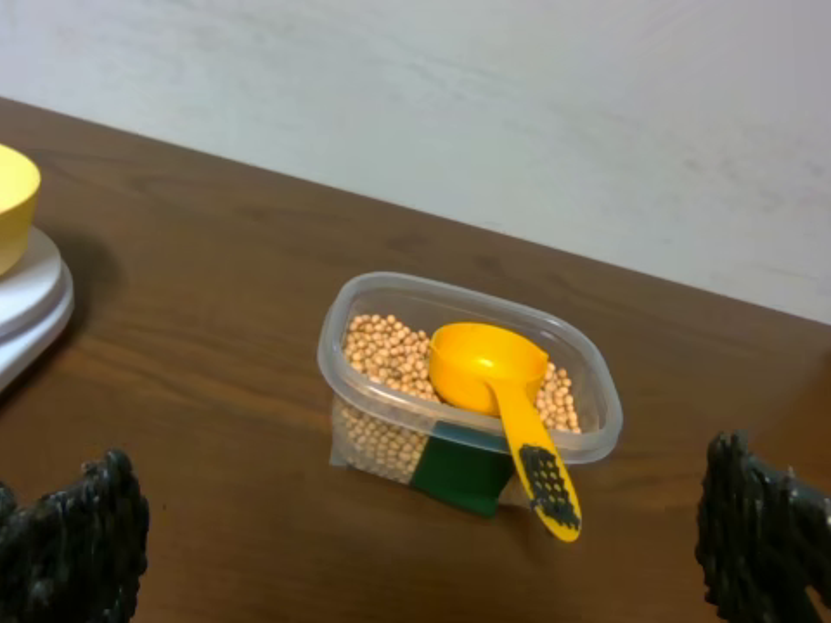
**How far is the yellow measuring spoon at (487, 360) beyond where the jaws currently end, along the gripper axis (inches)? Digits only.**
8.0

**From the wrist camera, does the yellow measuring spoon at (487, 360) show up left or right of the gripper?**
right

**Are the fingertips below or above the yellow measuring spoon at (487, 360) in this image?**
below

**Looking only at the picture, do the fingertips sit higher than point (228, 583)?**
yes

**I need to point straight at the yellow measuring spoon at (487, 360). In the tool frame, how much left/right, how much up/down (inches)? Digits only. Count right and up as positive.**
(1.6, -3.4)

